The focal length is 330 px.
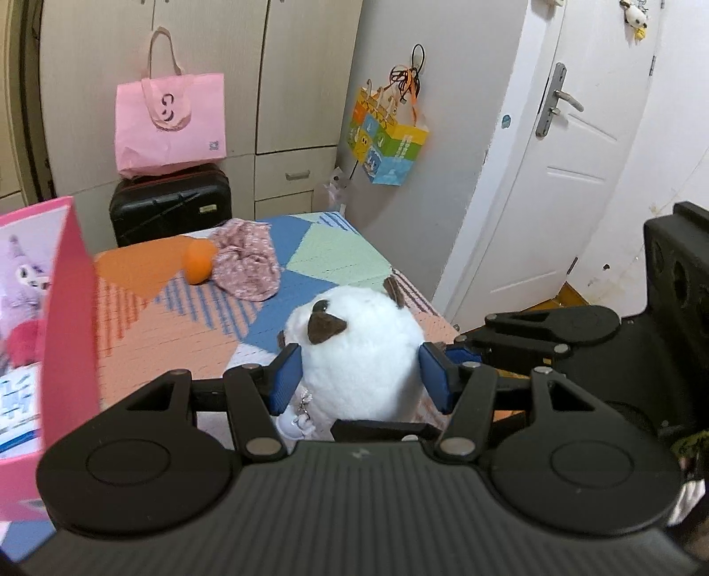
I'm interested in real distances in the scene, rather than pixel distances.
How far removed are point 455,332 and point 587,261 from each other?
1431mm

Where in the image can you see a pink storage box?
(66,319)

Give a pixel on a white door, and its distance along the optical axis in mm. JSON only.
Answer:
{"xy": [563, 177], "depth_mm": 880}

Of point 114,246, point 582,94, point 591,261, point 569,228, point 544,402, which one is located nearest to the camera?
point 544,402

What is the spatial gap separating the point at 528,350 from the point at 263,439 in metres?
0.139

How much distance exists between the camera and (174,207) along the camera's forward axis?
74.0cm

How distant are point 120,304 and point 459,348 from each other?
32.8 cm

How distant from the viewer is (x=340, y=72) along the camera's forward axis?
101.1 cm

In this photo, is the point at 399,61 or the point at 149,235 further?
the point at 399,61

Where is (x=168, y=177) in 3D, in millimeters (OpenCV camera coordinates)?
(-515, -259, 762)

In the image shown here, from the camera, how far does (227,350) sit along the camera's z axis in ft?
0.905

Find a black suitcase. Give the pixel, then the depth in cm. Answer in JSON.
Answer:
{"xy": [170, 212], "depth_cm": 74.1}

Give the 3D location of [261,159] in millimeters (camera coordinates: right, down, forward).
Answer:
(-333, -390, 1055)

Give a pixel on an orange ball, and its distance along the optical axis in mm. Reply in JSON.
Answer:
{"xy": [199, 264], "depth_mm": 312}

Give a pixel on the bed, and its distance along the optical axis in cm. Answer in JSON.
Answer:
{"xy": [336, 262], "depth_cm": 40.5}

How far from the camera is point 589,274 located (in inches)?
53.04

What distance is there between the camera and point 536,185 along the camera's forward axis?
0.844 metres

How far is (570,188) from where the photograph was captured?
936 mm

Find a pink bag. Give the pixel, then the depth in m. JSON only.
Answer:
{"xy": [170, 126], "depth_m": 0.695}

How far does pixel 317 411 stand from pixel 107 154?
0.984 m

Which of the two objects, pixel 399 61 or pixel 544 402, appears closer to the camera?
pixel 544 402

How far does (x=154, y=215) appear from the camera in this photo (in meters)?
0.719

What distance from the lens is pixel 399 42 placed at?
2.718 feet
